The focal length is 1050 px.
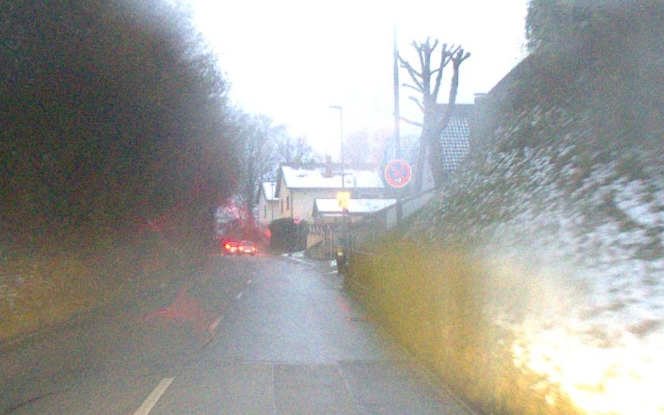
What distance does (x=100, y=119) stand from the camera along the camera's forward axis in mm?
27987

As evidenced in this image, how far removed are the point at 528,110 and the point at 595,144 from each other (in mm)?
5199

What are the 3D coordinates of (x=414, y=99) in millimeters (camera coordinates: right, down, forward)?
(2212, -2788, 28664)

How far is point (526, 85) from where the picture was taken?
56.6 feet

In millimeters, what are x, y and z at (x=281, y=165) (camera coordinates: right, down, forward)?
(-2708, -2133, 55311)

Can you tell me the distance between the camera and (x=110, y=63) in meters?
21.2

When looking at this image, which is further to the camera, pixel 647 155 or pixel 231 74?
pixel 231 74

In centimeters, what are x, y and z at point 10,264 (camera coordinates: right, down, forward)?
(-583, 98, 1875)

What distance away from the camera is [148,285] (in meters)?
32.1

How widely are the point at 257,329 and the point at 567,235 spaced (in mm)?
8522

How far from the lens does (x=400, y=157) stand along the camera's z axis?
2382 cm

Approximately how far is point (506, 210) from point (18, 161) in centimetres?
1348

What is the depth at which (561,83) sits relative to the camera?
1496 centimetres

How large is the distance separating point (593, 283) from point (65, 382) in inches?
225

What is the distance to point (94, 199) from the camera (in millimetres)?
30851

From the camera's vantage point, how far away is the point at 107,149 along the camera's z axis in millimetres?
29647

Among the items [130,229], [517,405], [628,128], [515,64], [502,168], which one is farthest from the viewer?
[130,229]

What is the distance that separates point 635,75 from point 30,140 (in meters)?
15.4

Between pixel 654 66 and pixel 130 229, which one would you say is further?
pixel 130 229

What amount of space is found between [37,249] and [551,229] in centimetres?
1376

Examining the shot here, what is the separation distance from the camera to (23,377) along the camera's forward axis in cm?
1184

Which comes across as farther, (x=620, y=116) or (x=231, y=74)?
(x=231, y=74)

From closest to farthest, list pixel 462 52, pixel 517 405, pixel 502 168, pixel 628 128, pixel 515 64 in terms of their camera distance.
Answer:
pixel 517 405
pixel 628 128
pixel 502 168
pixel 515 64
pixel 462 52
